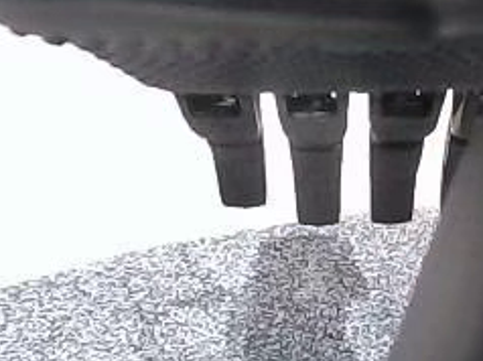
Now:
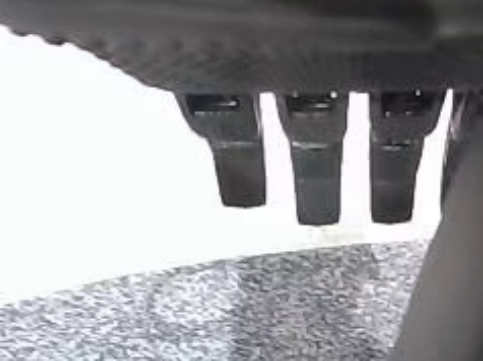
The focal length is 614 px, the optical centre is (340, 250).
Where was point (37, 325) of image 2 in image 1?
[72, 295]
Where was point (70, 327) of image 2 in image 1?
[103, 296]
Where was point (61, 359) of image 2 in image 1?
[97, 326]
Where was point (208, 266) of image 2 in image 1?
[231, 236]
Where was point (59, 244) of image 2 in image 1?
[89, 220]
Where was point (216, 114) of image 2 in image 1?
on the gripper
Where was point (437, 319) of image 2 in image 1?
on the gripper
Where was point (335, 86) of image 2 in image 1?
on the gripper
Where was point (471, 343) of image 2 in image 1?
on the gripper
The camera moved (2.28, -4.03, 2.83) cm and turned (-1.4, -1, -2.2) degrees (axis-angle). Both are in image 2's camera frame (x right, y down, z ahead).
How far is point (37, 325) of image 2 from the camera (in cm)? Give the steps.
Match in image 1: (72, 295)
Lens distortion: small
With the camera's turn undone = (72, 295) rotated by (1.4, 1, 2.2) degrees = (84, 270)
Disparity in y = 270 − 325 = -55 px
Pixels from centre = 270 − 250 = 20 px
Depth = (focal length × move down − pixels from centre × move ahead) / disparity = (614 × (-4.03) − 20 × 2.83) / (-55) = (-2474.42 − 56.6) / (-55) = -2531.02 / (-55) = 46.0 cm
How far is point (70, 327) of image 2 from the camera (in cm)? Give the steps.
Match in image 1: (103, 296)
Lens distortion: small
With the camera's turn undone = (103, 296) rotated by (1.4, 1, 2.2) degrees = (114, 272)
Disparity in y = 272 − 327 = -55 px
Pixels from centre = 272 − 250 = 22 px
Depth = (focal length × move down − pixels from centre × move ahead) / disparity = (614 × (-4.03) − 22 × 2.83) / (-55) = (-2474.42 − 62.26) / (-55) = -2536.68 / (-55) = 46.1 cm
